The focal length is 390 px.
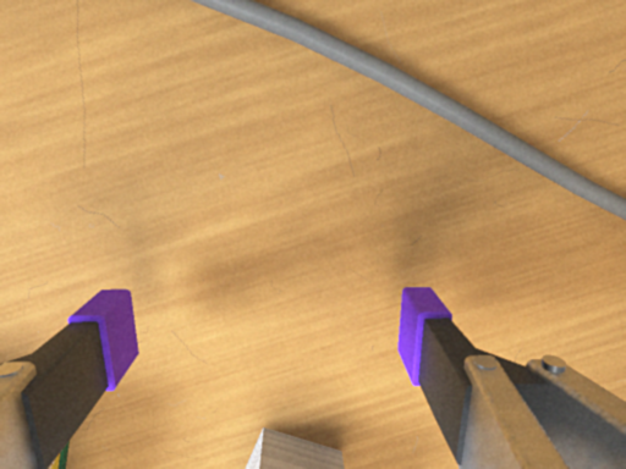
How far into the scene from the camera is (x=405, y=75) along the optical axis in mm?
124

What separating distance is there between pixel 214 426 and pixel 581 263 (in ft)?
0.518

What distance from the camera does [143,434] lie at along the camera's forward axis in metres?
0.159

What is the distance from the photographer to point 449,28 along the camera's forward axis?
0.127 m

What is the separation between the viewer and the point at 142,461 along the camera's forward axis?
163mm

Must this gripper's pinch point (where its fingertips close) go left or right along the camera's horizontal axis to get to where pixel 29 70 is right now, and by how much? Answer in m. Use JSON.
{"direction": "left", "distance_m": 0.075}

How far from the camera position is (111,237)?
0.456 feet

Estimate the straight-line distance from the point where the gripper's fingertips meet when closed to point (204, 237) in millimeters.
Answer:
39

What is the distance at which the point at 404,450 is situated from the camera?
0.167 m

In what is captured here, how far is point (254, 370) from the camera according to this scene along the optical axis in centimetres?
15.5

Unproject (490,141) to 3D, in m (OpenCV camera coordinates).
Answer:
(0.060, -0.031, 0.131)

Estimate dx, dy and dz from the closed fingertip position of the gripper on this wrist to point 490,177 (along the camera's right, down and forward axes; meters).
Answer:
(0.078, -0.049, 0.011)

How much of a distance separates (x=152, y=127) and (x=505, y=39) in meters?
0.120

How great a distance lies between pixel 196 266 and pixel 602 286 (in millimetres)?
155

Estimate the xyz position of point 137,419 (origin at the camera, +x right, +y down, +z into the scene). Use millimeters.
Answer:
(-70, 74, 158)

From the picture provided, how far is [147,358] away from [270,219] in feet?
0.239

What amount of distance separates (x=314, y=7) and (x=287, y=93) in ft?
0.089

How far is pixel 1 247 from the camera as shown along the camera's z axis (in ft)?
0.453

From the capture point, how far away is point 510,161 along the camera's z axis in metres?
0.139

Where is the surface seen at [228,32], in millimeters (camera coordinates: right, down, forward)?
(-27, -64, 125)

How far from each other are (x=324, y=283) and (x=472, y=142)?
0.238 feet
